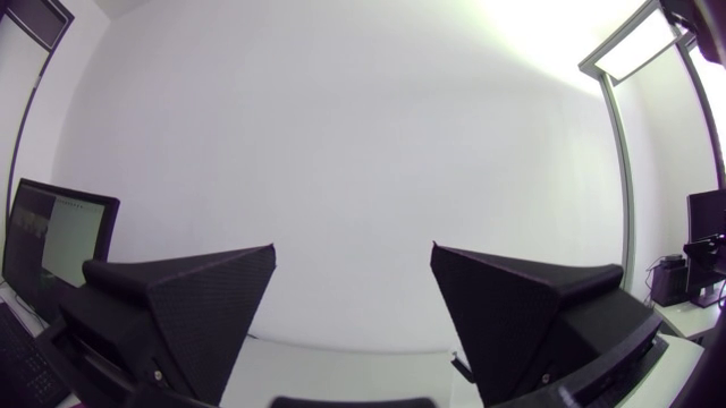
I'd like the distance from the camera to the point at 320,78. Round it. ~0.92 meters
Give me the depth of the point at 422,60. Round it. ~0.94 meters
How far back from the lens is the point at 313,76? Round it. ~0.93 meters
Estimate the distance between the camera and the point at 422,340. Round it. ~0.75 meters
Is the gap between the camera and the point at 166,248 smaller than 0.3 meters? (yes/no) No
Estimate the distance between the camera and the point at 490,166. Round it. ~0.86 meters
